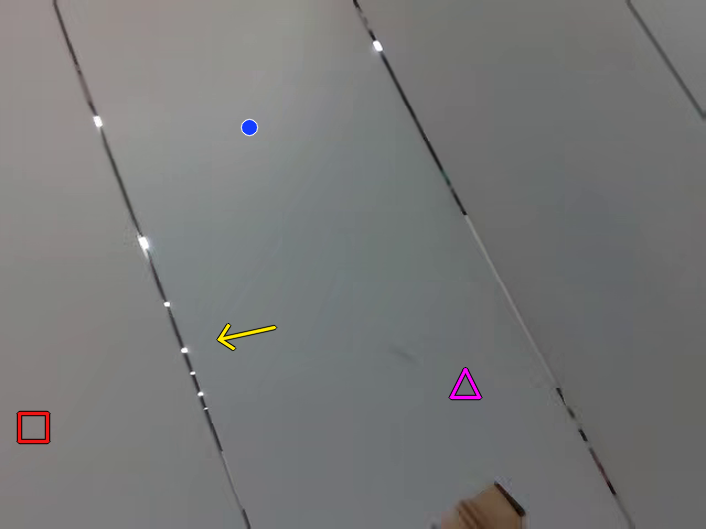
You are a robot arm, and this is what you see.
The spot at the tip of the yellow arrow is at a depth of 78.7 cm.
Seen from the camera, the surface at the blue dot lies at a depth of 87.0 cm.
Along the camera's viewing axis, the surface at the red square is 73.5 cm out.
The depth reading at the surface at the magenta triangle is 81.3 cm.
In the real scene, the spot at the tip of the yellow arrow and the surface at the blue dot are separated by 28.1 cm, point to point.
